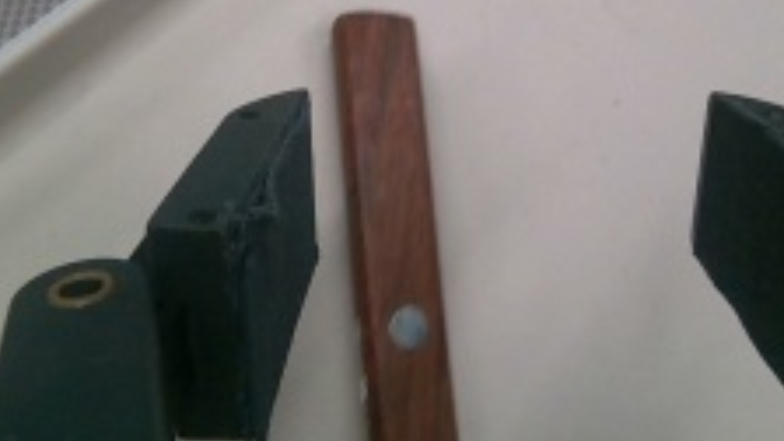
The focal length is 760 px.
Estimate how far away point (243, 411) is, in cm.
7.4
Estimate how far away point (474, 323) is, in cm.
13.6
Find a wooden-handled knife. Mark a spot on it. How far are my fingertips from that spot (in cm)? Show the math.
Where the fingertips would meet: at (498, 153), depth ≈ 11.2 cm
Wooden-handled knife: at (393, 299), depth ≈ 12.8 cm
Ahead = object depth − fingertip depth = 12.8 − 11.2 = 1.6 cm
Right of the fingertips ≈ -1.6 cm
Down from the fingertips ≈ 2.5 cm
Distance = √(ahead² + right² + down²) = √(1.6² + (-1.6)² + 2.5²) = 3.4 cm
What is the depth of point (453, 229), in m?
0.14
